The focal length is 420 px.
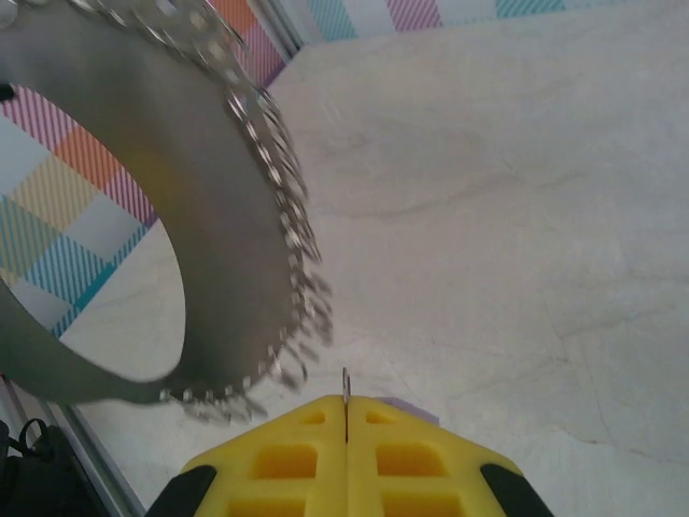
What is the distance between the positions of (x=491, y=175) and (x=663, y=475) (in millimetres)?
276

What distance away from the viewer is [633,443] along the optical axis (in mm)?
250

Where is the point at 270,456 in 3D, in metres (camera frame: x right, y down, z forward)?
(-0.012, 0.033, 0.071)

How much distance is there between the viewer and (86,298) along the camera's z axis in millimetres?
705

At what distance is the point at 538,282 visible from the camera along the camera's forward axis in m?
0.333

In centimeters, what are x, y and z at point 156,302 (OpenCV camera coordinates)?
(-24.4, 5.6, 56.3)

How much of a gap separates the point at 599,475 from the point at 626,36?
1.426 feet

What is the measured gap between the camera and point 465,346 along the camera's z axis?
33.2cm

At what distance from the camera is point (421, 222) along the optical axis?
425 millimetres

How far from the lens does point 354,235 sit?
45.9cm

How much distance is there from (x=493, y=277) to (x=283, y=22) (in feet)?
2.324

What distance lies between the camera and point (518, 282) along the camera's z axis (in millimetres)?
341

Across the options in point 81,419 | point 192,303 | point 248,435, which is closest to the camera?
point 248,435

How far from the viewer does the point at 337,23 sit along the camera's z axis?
2.480 ft

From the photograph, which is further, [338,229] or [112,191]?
[112,191]

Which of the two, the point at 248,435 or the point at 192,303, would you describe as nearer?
the point at 248,435

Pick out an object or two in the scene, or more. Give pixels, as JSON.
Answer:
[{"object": "key", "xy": [346, 390]}]

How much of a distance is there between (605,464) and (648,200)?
204mm
